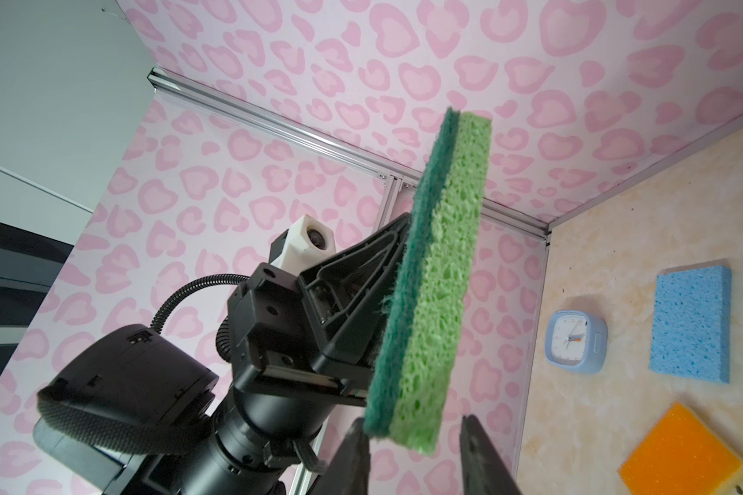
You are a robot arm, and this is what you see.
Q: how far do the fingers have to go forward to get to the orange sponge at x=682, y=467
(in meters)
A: 0.119 meters
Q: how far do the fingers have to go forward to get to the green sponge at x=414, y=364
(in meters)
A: 0.005 meters
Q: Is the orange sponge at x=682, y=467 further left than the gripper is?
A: No
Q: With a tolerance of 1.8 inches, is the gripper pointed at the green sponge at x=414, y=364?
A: Yes
